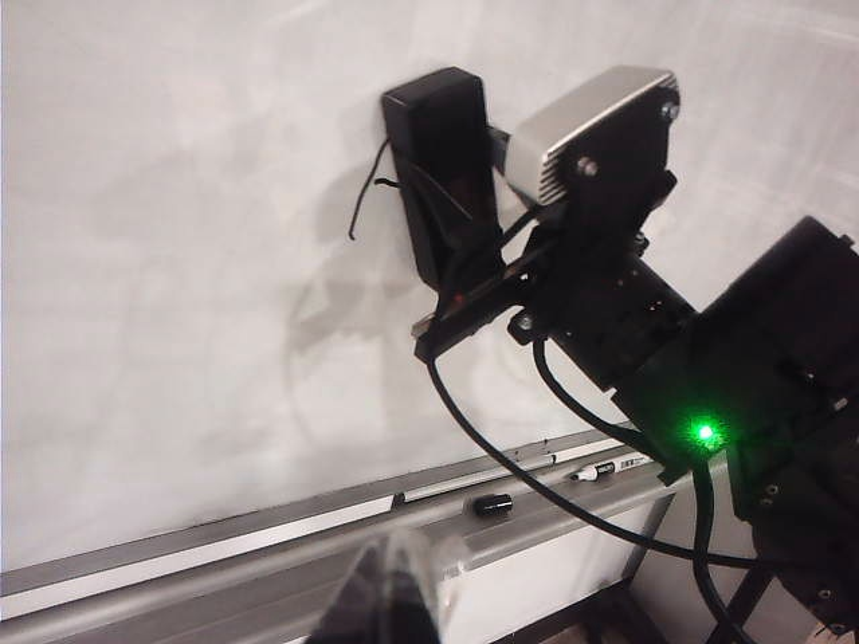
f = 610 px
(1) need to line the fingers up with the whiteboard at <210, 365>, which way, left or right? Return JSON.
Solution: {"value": "left"}
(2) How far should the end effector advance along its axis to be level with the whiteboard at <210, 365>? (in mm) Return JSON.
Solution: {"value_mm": 226}
